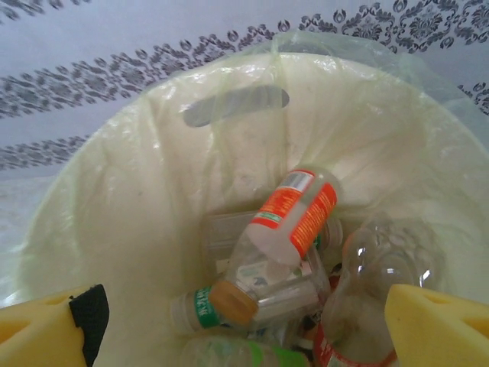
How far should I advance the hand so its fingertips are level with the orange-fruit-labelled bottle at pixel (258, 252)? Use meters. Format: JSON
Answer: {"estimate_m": 0.139}
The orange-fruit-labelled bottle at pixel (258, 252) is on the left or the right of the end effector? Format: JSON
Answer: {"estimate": "right"}
